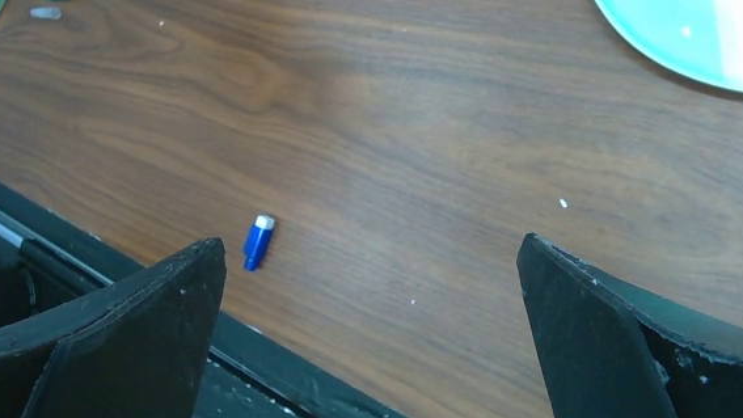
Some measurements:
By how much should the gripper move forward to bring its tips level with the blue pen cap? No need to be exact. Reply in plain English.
12 centimeters ahead.
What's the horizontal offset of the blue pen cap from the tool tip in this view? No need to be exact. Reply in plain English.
Close to 8 centimeters left.
